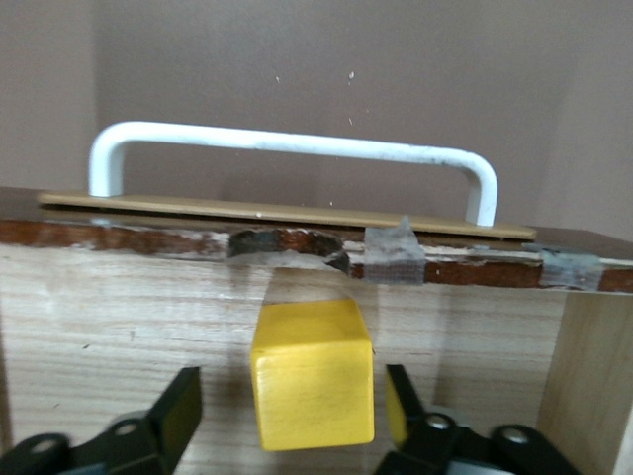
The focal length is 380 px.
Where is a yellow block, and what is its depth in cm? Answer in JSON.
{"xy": [311, 351], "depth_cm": 14.3}
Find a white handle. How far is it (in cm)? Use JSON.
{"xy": [109, 147], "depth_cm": 14.8}
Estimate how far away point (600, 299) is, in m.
0.180
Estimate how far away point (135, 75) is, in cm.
27.5
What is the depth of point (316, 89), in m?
0.284
